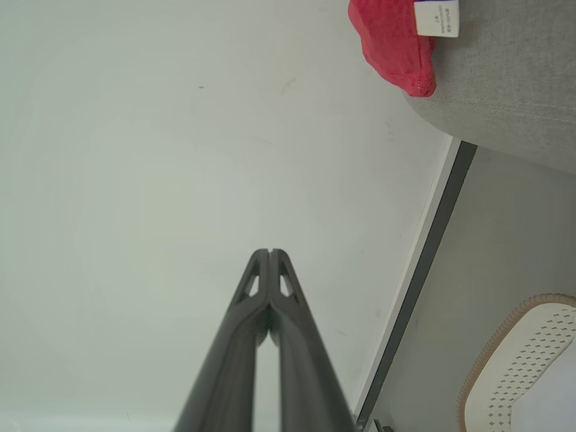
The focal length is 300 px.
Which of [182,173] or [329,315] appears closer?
[182,173]

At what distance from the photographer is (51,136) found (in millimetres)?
561

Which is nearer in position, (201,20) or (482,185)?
(201,20)

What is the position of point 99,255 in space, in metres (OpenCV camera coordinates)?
(-0.449, 0.094, 0.661)

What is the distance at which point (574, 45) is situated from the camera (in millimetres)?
157

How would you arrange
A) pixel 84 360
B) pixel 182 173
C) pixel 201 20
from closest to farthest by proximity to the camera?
pixel 201 20
pixel 182 173
pixel 84 360

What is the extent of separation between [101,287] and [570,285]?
0.940 metres

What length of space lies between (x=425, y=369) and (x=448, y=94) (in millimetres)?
757

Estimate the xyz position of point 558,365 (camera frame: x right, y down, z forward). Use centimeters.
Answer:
(37.0, 20.3, 38.4)

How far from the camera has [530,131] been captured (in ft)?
0.705

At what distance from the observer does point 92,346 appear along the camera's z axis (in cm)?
74.8

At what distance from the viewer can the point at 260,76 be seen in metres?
0.571

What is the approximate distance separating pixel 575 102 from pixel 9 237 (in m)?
0.920

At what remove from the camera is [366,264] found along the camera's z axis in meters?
0.742

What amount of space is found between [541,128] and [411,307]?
693 millimetres

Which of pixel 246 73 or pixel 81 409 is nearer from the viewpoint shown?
pixel 246 73

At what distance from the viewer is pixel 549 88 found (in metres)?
0.180

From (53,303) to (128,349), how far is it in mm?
228

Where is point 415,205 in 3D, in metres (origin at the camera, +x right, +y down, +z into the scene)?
(0.293, -0.024, 0.698)

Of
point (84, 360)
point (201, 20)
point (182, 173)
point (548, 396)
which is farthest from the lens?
point (84, 360)

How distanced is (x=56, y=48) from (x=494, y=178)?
885 millimetres

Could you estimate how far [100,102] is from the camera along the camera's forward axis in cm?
55.4

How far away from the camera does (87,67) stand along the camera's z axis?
53.1 cm
